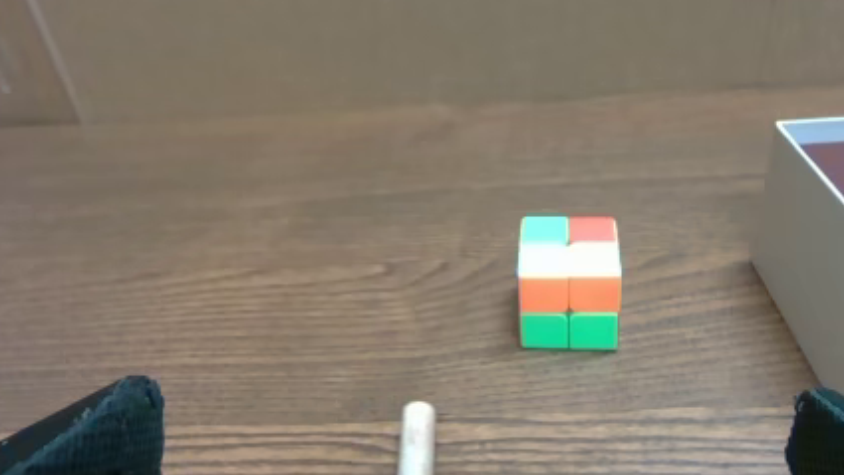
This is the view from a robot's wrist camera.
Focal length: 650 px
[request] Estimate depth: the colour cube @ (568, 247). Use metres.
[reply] Around 0.321 m.
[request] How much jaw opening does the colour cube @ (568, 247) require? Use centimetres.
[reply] roughly 4.8 cm
